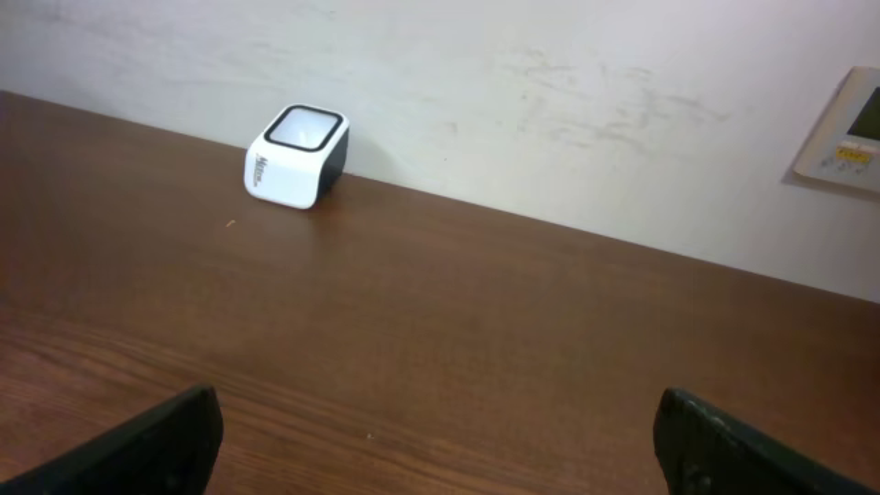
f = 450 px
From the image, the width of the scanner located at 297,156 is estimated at 11.5 cm.
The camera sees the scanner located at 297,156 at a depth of 50.8 cm.
